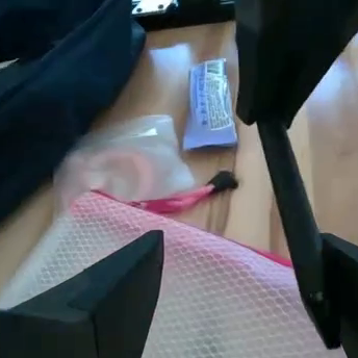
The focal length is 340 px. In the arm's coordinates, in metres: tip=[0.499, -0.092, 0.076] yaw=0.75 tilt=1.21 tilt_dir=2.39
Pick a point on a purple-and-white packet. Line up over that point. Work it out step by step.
Purple-and-white packet: pixel (212, 99)
Spot straight below the gripper: (262, 355)
Offset right in the image ≈ -0.017 m
Offset up in the image ≈ 0.200 m
Image right, in the arm's axes = (cos(yaw), sin(yaw)) = (cos(0.75), sin(0.75)) = (0.732, 0.682)
Image up, in the arm's axes = (-sin(yaw), cos(yaw)) = (-0.682, 0.732)
Move = offset right × image right + offset up × image up = -0.017 × (0.732, 0.682) + 0.200 × (-0.682, 0.732) = (-0.149, 0.135) m
New position = tip + move = (0.499, -0.092) + (-0.149, 0.135) = (0.350, 0.043) m
Distance to move = √((-0.149)² + 0.135²) = 0.201 m
Lined up before the move (within 0.02 m)? 0.201 ≥ 0.02, so no
